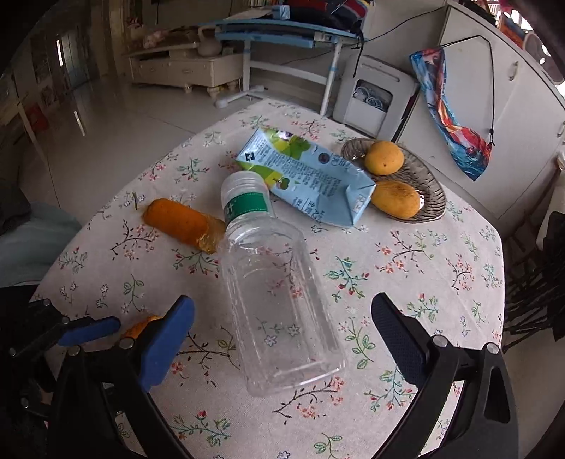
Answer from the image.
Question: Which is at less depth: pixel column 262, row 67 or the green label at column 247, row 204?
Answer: the green label at column 247, row 204

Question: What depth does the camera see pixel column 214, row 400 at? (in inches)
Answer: 4.5in

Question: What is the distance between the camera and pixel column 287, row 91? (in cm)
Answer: 126.0cm

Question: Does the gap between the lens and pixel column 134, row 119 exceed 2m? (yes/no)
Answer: no

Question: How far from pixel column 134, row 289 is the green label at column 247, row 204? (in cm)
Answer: 12.0cm

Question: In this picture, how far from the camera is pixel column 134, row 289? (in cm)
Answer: 14.8cm

